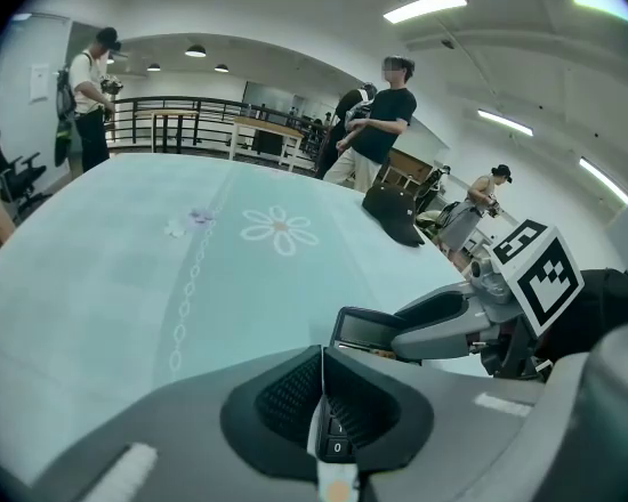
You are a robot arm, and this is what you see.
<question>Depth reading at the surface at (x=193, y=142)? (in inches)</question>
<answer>~103.2in</answer>
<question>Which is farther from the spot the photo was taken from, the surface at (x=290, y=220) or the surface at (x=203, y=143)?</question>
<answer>the surface at (x=203, y=143)</answer>
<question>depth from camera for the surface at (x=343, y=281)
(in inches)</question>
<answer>~10.7in</answer>
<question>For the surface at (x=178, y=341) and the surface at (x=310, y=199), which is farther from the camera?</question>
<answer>the surface at (x=310, y=199)</answer>
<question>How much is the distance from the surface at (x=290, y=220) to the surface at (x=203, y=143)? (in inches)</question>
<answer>~152.7in</answer>
